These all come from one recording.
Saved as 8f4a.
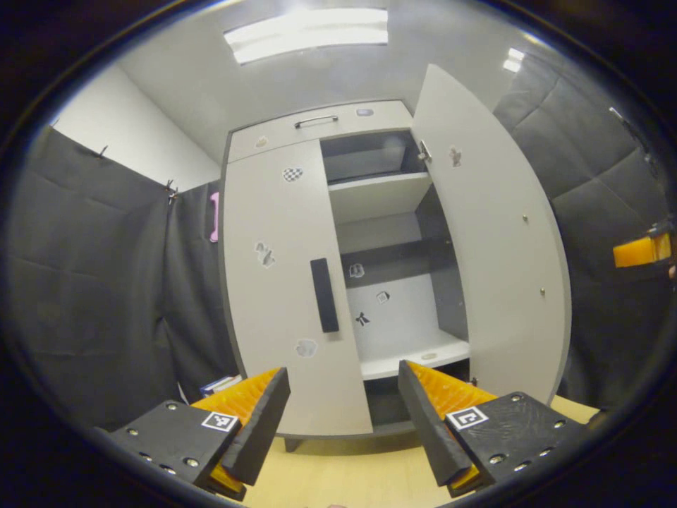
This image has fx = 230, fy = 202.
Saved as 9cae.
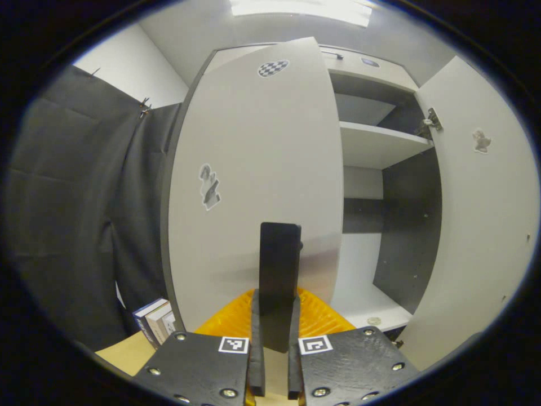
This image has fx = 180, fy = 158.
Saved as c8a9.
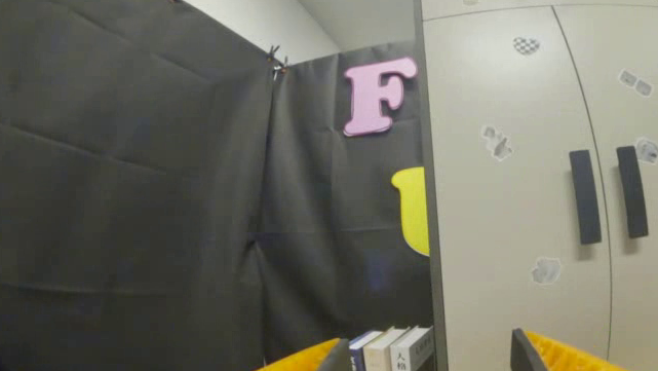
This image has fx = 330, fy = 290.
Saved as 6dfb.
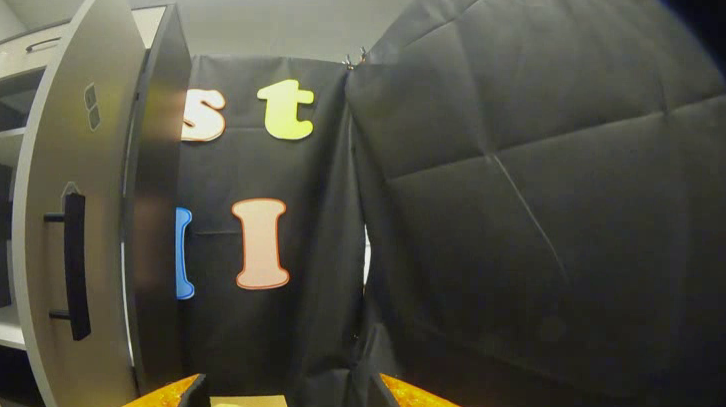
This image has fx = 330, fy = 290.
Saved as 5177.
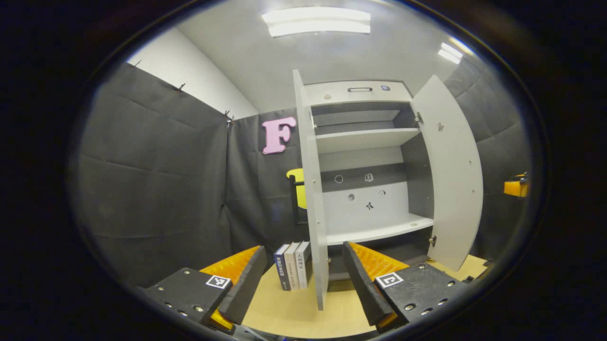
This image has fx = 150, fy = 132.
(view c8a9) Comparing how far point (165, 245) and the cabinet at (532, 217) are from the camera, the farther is point (165, 245).
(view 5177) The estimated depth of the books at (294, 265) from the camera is 35.7 centimetres.
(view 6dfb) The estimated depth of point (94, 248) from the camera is 10.2 centimetres.
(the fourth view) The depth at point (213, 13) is 40.6 centimetres.
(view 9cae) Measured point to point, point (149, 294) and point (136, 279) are 11.5 centimetres apart.
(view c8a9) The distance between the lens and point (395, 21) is 265.5 centimetres.
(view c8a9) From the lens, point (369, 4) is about 247.2 centimetres away.
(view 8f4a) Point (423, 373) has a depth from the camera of 11.8 centimetres.
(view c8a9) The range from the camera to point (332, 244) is 120.1 centimetres.
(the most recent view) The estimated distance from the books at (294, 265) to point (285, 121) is 105.6 centimetres.
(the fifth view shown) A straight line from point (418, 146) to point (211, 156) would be 141.7 centimetres long.
